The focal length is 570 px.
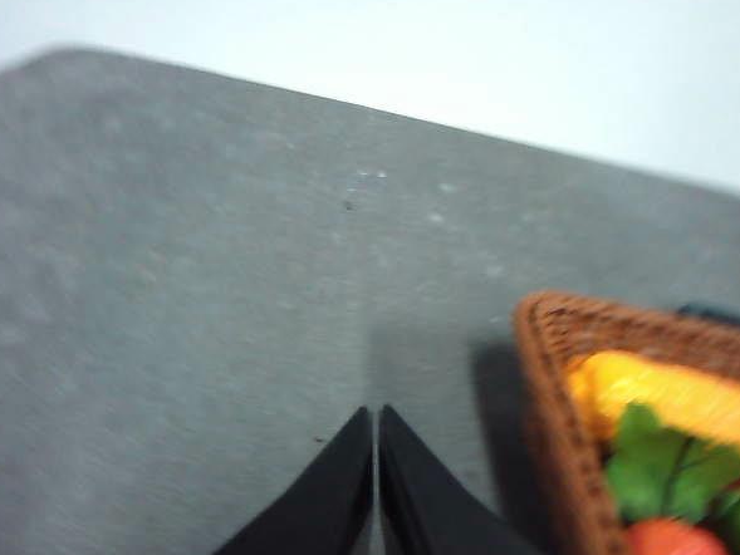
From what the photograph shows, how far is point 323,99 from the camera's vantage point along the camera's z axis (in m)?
0.714

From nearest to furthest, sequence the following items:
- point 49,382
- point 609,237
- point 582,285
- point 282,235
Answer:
1. point 49,382
2. point 282,235
3. point 582,285
4. point 609,237

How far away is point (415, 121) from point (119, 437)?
0.568 m

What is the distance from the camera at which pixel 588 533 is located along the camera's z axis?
0.184 meters

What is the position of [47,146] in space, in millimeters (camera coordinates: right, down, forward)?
(-248, -101, 448)

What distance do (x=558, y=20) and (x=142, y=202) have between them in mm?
522

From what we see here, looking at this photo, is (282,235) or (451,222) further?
(451,222)

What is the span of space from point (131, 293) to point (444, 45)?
0.509m

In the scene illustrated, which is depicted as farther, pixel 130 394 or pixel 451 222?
pixel 451 222

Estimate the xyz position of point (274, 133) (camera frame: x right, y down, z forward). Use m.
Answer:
(-0.096, -0.145, 0.580)

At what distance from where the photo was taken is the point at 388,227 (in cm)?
46.8

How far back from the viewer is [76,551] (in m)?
0.204

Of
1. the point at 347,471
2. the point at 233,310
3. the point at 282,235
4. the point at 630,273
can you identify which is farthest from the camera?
the point at 630,273

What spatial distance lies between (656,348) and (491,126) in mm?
488

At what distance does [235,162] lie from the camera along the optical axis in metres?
0.501

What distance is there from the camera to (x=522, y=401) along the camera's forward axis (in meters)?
0.326

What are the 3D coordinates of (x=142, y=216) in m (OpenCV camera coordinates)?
(-0.156, -0.042, 0.396)

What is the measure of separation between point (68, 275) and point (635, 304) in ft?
1.322

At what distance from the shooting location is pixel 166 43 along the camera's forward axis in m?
0.687

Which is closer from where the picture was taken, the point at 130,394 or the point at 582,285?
the point at 130,394

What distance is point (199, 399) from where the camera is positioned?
0.275 m

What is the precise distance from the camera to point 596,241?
538 mm

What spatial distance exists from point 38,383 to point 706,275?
54.0cm
